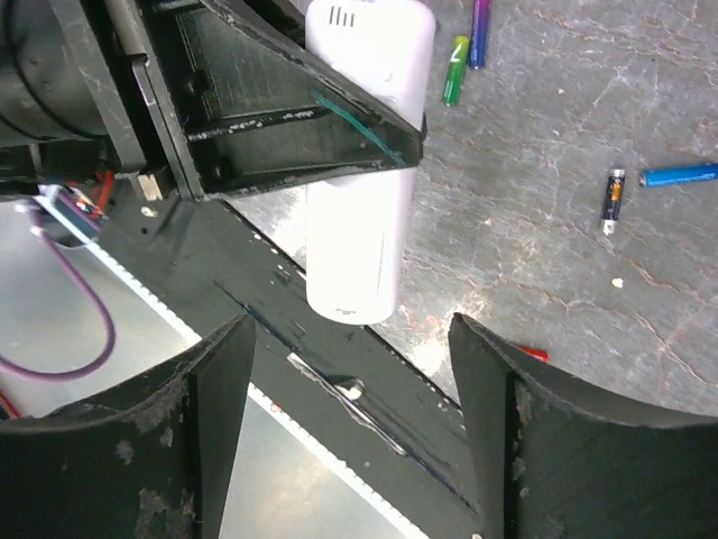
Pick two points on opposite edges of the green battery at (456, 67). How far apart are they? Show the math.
Real size ~ 4.4 cm
Opposite edges: (449, 105), (463, 36)
Size in the image = sqrt((463 - 449)**2 + (105 - 36)**2) = 70 px
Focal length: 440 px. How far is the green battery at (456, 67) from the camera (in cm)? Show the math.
Depth = focal length * real size / size in the image = 440 * 4.4 / 70 = 27.7 cm
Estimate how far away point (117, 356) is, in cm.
43.4
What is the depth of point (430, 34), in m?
0.148
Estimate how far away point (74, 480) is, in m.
0.055
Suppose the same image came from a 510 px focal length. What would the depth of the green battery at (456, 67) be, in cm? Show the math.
Depth = focal length * real size / size in the image = 510 * 4.4 / 70 = 32.1 cm
